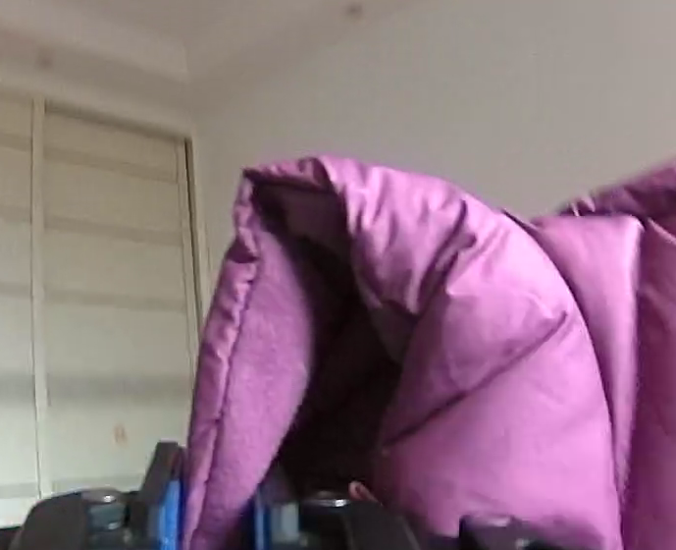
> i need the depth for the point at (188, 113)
310.9 cm
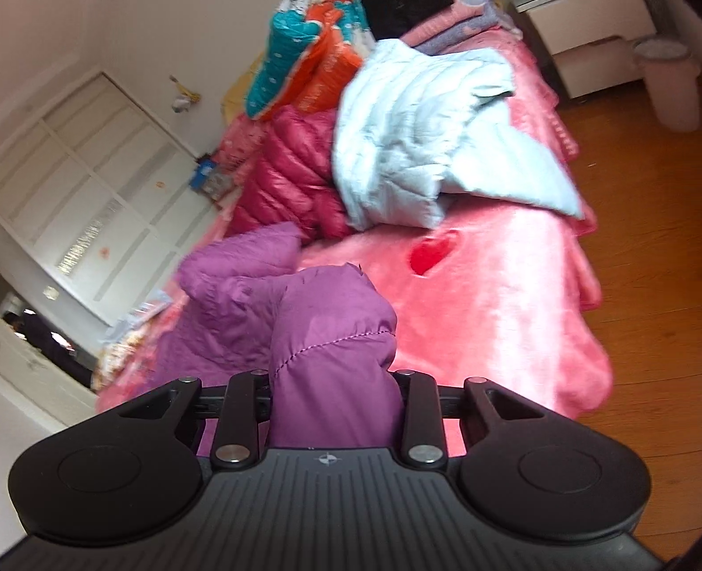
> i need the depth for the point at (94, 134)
186.9 cm
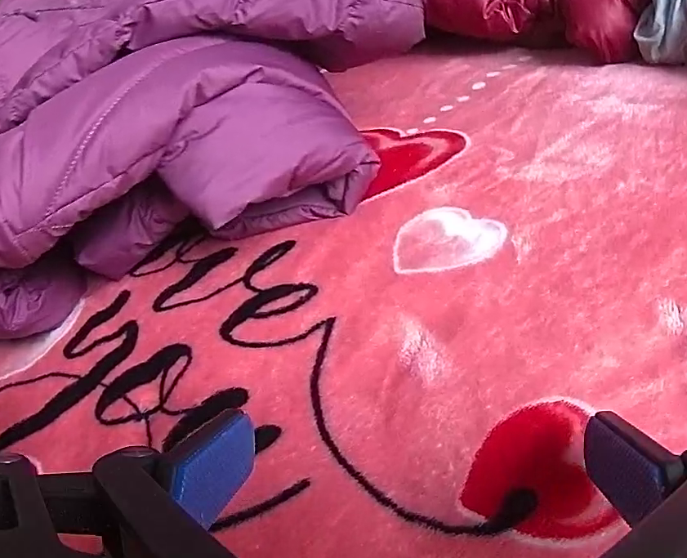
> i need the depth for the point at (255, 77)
26.6 cm
